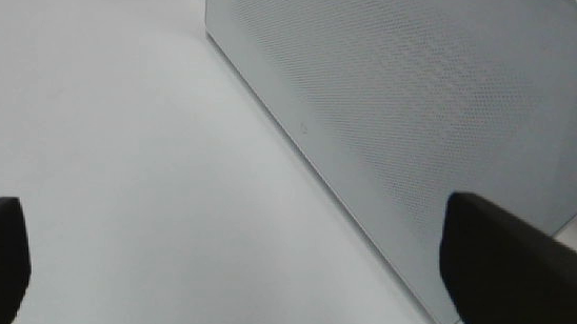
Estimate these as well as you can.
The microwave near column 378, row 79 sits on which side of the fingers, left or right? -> right
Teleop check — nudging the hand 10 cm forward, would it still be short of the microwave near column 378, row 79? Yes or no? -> yes
